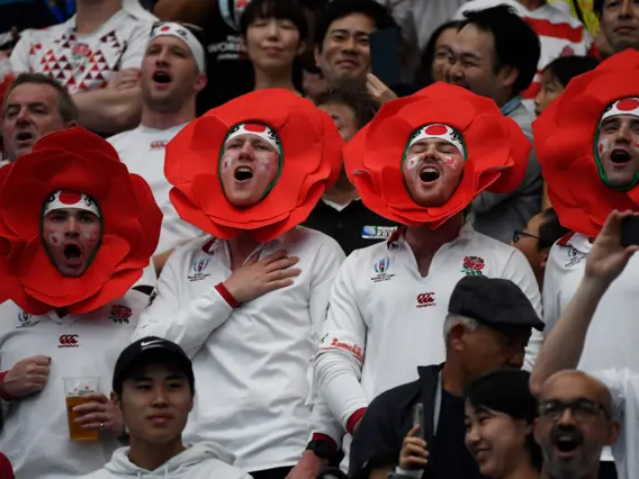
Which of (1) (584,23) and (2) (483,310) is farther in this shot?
(1) (584,23)

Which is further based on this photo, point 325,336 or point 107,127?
point 107,127

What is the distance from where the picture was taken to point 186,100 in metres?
19.1

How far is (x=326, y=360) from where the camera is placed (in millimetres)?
14617

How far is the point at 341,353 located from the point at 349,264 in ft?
2.15

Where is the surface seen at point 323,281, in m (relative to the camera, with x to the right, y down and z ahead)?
(0.02, 0.18, 15.67)

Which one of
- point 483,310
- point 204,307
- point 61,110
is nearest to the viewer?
point 483,310

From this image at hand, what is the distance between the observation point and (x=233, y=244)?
1611 cm

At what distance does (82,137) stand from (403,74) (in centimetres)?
412

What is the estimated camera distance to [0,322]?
16114 mm

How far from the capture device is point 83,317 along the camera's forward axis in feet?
52.5

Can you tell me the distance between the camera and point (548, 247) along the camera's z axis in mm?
15849

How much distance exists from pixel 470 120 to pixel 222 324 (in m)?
1.35

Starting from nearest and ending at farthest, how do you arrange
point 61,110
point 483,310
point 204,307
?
point 483,310, point 204,307, point 61,110

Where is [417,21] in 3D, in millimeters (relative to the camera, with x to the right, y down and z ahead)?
(549, -1215, 20702)

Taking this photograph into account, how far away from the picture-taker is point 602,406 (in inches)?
460

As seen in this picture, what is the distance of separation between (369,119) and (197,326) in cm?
261

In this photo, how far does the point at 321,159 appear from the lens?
642 inches

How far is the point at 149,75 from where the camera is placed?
1900 cm

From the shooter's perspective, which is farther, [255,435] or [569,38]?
[569,38]

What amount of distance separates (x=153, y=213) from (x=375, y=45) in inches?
71.4

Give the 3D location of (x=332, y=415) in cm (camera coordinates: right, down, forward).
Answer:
(5, 70, 1466)

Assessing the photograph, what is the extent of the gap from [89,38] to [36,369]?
537 cm
